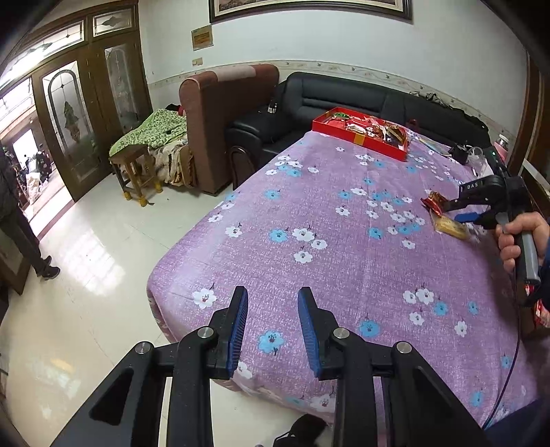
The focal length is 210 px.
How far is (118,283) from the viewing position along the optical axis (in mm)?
1053

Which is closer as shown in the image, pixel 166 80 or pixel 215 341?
pixel 215 341

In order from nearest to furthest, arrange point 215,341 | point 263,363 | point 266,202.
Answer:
1. point 215,341
2. point 263,363
3. point 266,202

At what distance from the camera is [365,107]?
48.85 inches

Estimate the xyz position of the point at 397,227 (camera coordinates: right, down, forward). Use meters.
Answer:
(0.190, -0.014, 0.276)

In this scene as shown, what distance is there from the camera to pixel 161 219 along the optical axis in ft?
4.694

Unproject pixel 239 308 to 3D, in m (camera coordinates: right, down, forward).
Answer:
(-0.016, 0.035, 0.097)

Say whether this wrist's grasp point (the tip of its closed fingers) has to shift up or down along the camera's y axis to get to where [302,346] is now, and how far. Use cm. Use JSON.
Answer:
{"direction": "down", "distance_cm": 6.1}

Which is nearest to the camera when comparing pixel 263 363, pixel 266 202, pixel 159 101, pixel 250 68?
pixel 263 363

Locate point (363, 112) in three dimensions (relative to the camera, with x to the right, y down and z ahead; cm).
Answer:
(68.4, -92.4, 126.4)

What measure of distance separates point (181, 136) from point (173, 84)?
1.374 metres

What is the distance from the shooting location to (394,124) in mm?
621

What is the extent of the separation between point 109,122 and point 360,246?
3175 mm

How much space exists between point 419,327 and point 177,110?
2.878 metres

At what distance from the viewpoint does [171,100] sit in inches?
86.93

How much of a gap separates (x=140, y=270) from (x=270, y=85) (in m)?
1.728

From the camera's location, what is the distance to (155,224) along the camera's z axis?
1398 millimetres

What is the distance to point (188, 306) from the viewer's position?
7.66 inches

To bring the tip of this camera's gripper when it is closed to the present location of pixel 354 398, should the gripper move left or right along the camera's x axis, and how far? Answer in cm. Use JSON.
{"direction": "right", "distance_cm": 2.5}

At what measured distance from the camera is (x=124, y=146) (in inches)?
61.59

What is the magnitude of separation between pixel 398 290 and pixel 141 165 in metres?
1.956

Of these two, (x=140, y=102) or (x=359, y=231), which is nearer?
(x=359, y=231)

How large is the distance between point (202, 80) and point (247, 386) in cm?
135.9

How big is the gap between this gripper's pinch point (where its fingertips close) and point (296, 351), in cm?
7.5

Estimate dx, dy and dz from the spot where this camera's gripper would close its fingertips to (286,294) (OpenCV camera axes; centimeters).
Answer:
(1.5, 2.2, 7.2)

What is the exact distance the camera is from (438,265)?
0.226m

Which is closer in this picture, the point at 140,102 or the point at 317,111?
the point at 317,111
